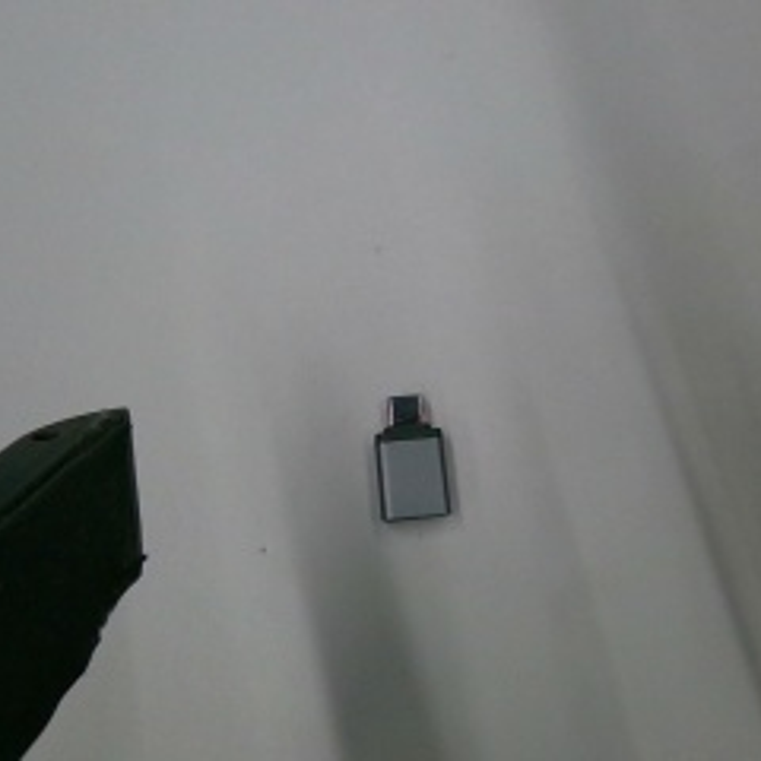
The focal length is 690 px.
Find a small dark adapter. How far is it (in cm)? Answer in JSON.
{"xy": [407, 445], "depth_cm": 14.6}
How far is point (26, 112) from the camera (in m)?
0.173
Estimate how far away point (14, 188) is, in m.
0.167
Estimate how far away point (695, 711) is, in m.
0.138
